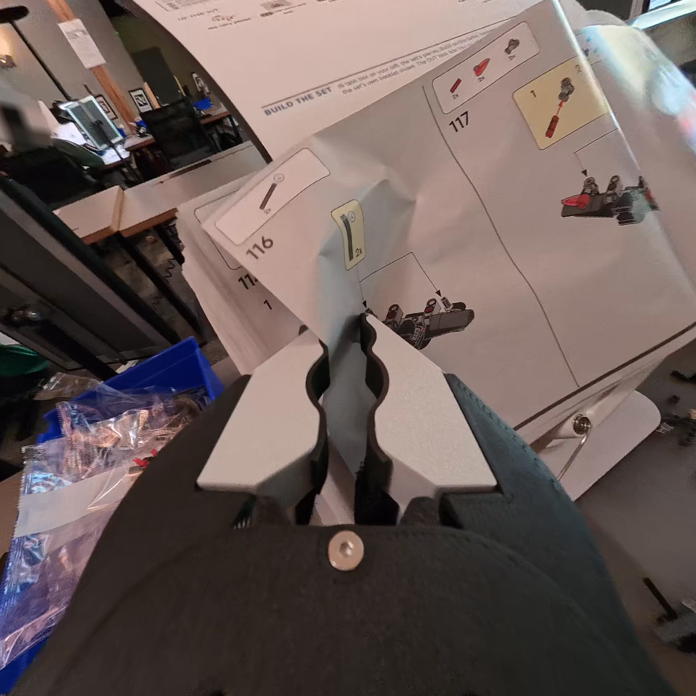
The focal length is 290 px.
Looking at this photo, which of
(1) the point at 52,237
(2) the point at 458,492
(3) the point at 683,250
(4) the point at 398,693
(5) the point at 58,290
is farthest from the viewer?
(5) the point at 58,290

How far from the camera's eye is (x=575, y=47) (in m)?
0.155

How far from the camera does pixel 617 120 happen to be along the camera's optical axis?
181mm

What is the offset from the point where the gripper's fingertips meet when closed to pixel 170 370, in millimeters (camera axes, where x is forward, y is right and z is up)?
(288, -267, -50)

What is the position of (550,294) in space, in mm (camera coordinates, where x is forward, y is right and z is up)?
(158, 109, 29)

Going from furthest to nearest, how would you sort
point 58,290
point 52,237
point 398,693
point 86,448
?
point 58,290 → point 52,237 → point 86,448 → point 398,693

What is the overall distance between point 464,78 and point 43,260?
519 millimetres

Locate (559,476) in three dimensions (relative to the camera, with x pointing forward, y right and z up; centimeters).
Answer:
(22.8, 16.5, -10.0)

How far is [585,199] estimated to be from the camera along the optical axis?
0.511ft

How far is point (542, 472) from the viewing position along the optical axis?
0.065 metres

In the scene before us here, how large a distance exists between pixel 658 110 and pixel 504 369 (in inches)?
7.98

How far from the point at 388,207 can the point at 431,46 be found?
0.457ft

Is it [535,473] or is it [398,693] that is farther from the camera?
[535,473]

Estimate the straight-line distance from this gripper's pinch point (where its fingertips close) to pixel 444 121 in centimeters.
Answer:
11.7

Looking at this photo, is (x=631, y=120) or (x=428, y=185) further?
(x=631, y=120)

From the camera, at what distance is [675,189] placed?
0.182m

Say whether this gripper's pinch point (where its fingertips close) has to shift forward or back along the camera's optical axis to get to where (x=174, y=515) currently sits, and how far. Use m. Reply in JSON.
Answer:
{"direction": "back", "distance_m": 0.094}

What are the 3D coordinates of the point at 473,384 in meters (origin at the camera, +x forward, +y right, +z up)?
(0.159, 0.068, -0.020)

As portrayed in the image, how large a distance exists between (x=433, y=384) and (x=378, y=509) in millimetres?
97

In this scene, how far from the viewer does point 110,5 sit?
15.644 feet

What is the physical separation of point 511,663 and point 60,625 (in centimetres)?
6.6

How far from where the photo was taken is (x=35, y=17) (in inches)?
159.00

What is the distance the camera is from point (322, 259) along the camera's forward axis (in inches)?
4.64

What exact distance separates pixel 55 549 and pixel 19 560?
0.080 ft

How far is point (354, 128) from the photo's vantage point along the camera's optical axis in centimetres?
15.0

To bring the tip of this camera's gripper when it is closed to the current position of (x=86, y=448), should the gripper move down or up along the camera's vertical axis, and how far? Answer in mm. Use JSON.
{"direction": "down", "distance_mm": 127}
